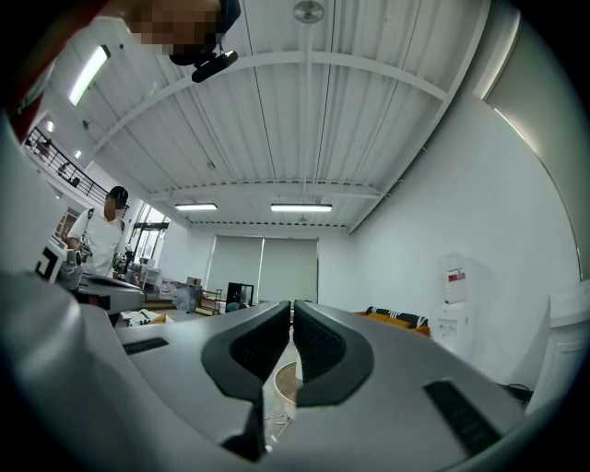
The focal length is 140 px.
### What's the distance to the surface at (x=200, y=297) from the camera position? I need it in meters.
3.26 m

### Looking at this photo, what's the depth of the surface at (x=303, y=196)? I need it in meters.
2.57 m

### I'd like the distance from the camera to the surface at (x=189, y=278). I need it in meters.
3.49 m

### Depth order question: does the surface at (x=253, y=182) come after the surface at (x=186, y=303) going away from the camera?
no

